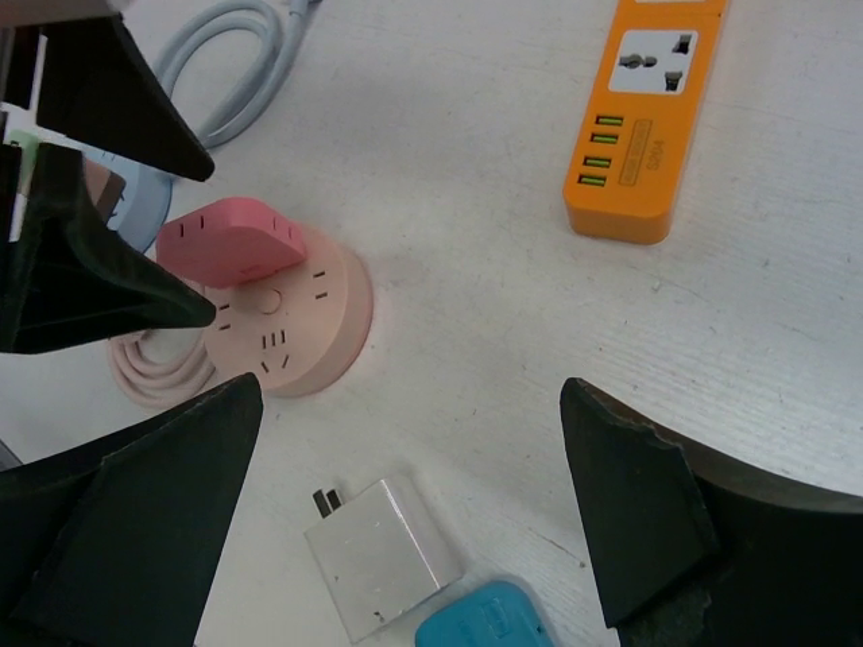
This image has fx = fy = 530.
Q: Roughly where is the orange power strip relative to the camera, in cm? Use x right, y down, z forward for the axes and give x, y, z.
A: (8.6, -6.6, 23.8)
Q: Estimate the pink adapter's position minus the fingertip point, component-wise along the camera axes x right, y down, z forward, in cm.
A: (-7.3, -3.9, 14.6)
